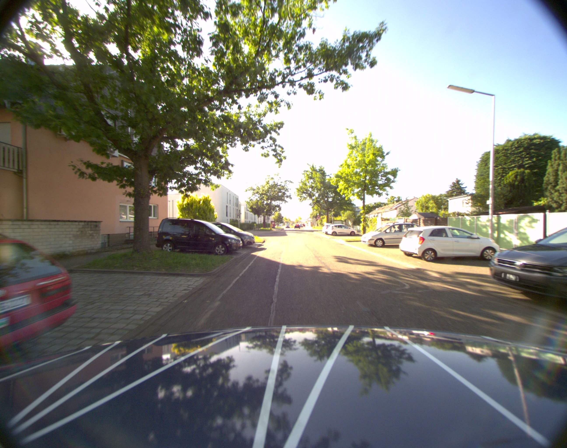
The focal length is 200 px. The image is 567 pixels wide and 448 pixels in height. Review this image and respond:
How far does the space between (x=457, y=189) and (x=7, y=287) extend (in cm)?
8667

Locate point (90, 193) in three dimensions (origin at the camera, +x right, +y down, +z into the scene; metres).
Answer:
(-11.66, -1.95, 11.94)

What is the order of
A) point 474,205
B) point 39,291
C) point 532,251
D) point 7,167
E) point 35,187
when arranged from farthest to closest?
point 474,205 > point 35,187 > point 7,167 > point 532,251 > point 39,291

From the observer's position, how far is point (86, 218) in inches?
461

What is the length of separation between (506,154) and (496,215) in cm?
822

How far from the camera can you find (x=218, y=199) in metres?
37.6

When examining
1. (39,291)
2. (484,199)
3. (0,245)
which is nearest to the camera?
(39,291)

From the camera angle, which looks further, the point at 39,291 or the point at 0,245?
the point at 0,245

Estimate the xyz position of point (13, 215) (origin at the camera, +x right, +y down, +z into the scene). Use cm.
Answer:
(-1188, -47, 871)

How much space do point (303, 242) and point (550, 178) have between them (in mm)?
13891

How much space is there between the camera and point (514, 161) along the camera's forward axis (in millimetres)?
15348

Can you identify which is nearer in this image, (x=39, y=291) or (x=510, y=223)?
(x=39, y=291)

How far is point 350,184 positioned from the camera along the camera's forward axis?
16.4 meters

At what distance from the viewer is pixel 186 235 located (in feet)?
32.7

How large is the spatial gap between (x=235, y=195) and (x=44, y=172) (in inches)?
1566

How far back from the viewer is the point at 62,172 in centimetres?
1041

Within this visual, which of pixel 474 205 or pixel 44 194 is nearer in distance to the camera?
pixel 44 194

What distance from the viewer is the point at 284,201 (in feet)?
164

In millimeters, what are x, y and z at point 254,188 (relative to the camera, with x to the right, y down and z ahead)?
(-8303, -10290, 54622)

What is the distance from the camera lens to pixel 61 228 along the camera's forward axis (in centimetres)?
778

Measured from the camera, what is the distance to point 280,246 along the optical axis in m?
15.1

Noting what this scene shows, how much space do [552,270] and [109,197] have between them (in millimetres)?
19400

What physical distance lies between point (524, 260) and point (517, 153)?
18.0 metres
